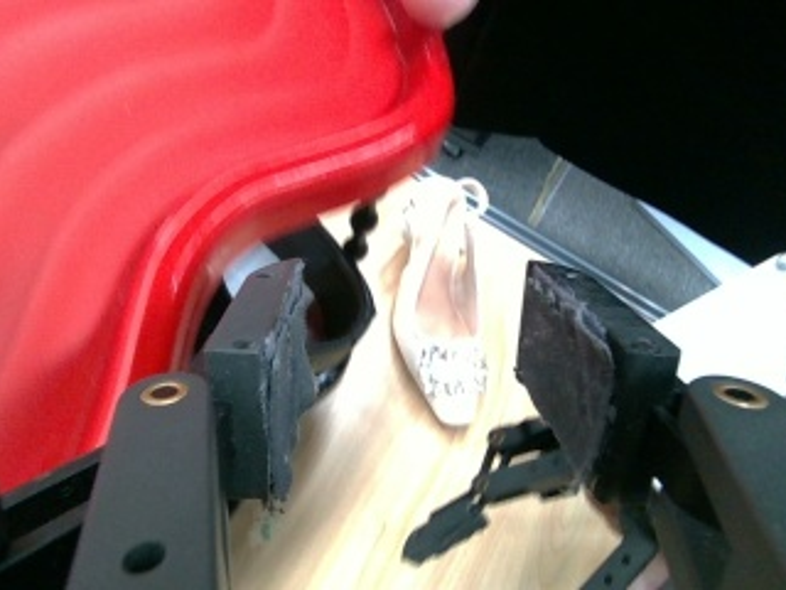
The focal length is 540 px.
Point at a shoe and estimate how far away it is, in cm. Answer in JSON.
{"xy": [435, 306], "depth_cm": 50.2}
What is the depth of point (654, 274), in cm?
149.8
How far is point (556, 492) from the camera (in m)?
0.233
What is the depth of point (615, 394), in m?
0.076
